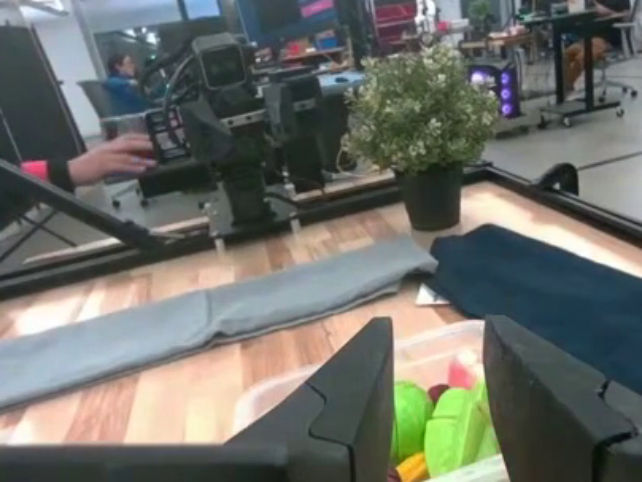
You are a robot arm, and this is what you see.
Prompt: Which has more distance from the camera: point (245, 306) or point (159, 298)? Reply in plain English.
Response: Given point (159, 298) and point (245, 306), the farther one from the lens is point (159, 298).

Prompt: Which is nearest the camera out of point (175, 116) and point (456, 339)? Reply in plain English.
Response: Of point (175, 116) and point (456, 339), the lower depth value goes to point (456, 339).

Prompt: Say the depth of point (201, 388). (in inches) Reply in plain English.
Response: In camera coordinates, point (201, 388) has a depth of 17.0 inches.

Prompt: camera to point (191, 306) distance pls
(in inches) Reply in plain English.
Response: The range from the camera to point (191, 306) is 21.9 inches.

Prompt: Range to point (118, 425)? (in inches) Reply in plain English.
Response: Point (118, 425) is at a depth of 16.2 inches.

Prompt: How far is point (201, 388) away from point (191, 306)? (in inches) Reply in plain English.
Response: Point (191, 306) lies at a distance from point (201, 388) of about 5.5 inches.

